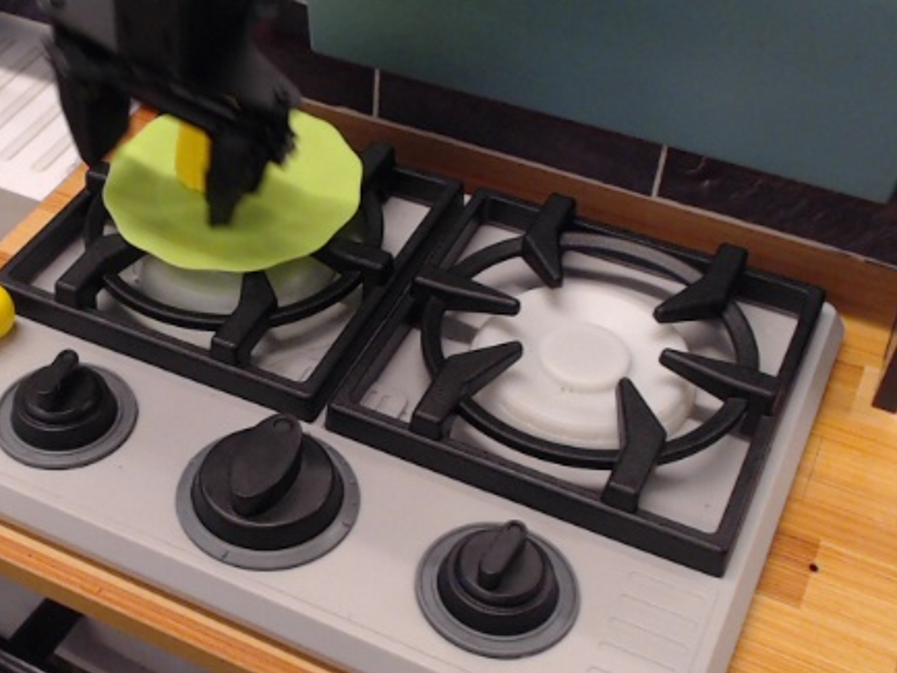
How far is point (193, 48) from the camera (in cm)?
41.9
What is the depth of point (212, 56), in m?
0.438
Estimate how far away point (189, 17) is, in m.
0.404
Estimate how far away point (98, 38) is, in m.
0.439
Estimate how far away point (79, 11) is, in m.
0.443
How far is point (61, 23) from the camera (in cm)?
44.4
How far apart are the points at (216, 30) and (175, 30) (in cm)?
2.6
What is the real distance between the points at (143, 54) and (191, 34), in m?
0.025
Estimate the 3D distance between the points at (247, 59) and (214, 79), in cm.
1.5
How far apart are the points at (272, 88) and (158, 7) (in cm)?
5.6
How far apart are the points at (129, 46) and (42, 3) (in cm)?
4.1
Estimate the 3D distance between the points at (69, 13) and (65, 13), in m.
0.001
